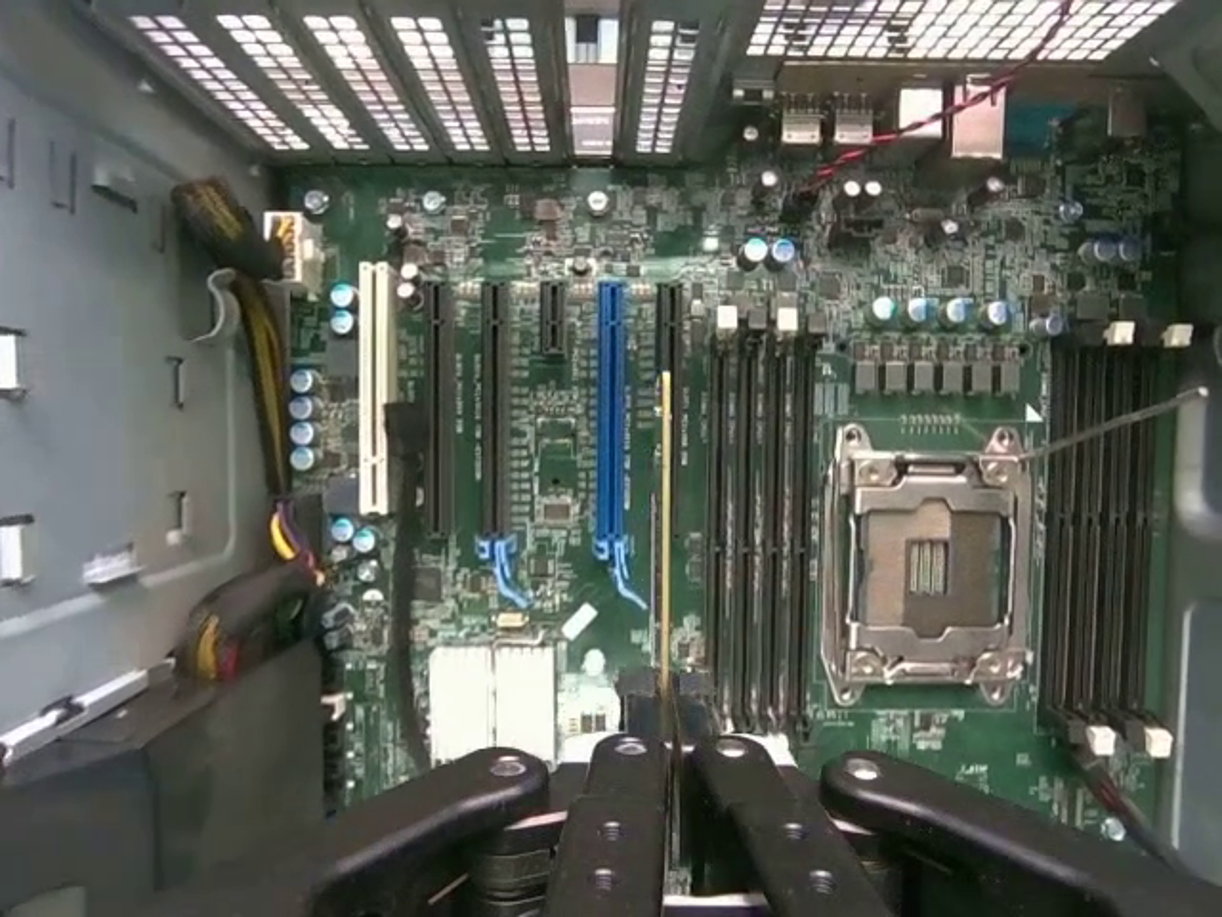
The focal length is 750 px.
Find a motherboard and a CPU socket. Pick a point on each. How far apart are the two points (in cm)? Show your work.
Motherboard: pixel (863, 342), depth ≈ 27.0 cm
CPU socket: pixel (927, 530), depth ≈ 27.2 cm
Gap across the image ≈ 7.2 cm
Depth gap = 27.2 - 27.0 = 0.2 cm
Distance = √(gap across the image² + depth gap²) = √(7.2² + 0.2²) = 7.2 cm
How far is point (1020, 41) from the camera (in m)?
0.216
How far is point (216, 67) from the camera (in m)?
0.196
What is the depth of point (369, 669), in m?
0.276
